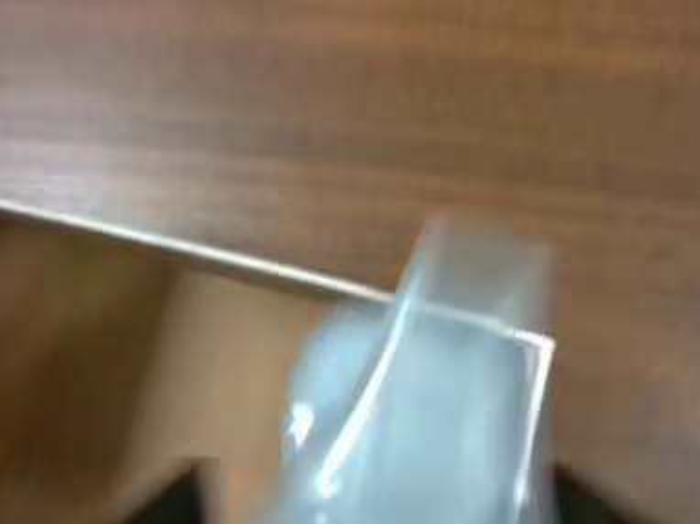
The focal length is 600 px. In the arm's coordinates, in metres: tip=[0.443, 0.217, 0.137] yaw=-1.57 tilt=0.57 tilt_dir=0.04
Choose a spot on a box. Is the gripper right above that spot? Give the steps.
Box: at (55, 352)
Going straight down, the gripper lands at: (400, 406)
Gap right in the image ~ -0.139 m
Gap up in the image ~ 0.020 m
Image right, in the arm's axes = (cos(yaw), sin(yaw)) = (cos(-1.57), sin(-1.57)) = (0.001, -1.000)
Image up, in the arm's axes = (-sin(yaw), cos(yaw)) = (1.000, 0.001)
Move = gap right * image right + gap up * image up = -0.139 * (0.001, -1.000) + 0.020 * (1.000, 0.001) = (0.020, 0.139) m
Goal = tip + move = (0.443, 0.217) + (0.020, 0.139) = (0.463, 0.356) m
Length of the move = sqrt(0.020**2 + 0.139**2) = 0.140 m
Lined up (within 0.02 m)? 0.140 >= 0.02, so no
